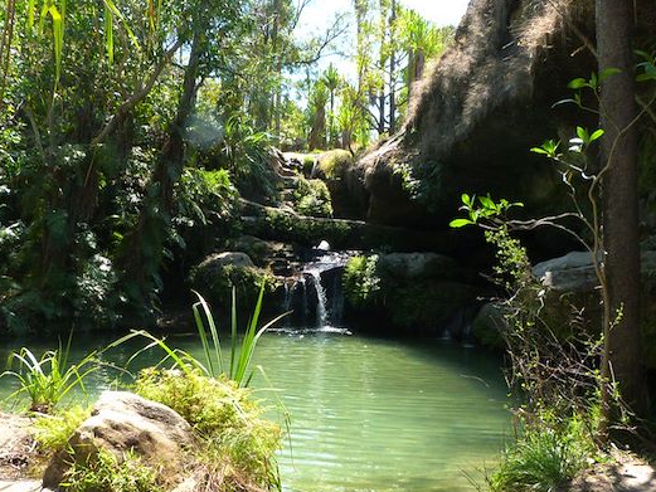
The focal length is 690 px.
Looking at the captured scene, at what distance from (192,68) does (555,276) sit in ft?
34.1

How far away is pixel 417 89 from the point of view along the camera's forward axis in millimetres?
15084

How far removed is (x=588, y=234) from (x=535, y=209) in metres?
2.46

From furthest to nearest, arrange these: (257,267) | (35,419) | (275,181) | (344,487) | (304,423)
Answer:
(275,181) > (257,267) > (304,423) > (344,487) > (35,419)

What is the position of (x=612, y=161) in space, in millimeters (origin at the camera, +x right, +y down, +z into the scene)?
(1954, -577, 4927)

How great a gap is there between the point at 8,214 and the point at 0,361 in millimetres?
6030

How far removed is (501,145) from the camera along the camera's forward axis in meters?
12.6

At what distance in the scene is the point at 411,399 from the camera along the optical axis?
340 inches

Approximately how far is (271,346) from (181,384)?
8.73 meters

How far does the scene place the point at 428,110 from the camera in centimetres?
1468

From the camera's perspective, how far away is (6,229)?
1339 centimetres

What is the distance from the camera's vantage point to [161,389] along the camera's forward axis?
14.1ft

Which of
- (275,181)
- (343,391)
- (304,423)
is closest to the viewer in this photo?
(304,423)

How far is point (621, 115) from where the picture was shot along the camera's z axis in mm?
4946

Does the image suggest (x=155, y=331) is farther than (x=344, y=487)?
Yes

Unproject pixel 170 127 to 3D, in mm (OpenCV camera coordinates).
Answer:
(-3620, -2714, 15792)

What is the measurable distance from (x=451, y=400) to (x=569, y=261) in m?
2.21

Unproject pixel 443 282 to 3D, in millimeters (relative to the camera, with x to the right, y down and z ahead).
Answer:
(2637, 844, 16023)

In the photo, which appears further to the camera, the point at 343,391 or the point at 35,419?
the point at 343,391

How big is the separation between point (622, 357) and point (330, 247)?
1500cm

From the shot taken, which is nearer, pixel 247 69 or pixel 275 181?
pixel 247 69

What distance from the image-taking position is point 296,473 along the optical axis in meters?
5.61

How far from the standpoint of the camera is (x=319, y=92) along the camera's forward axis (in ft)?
111
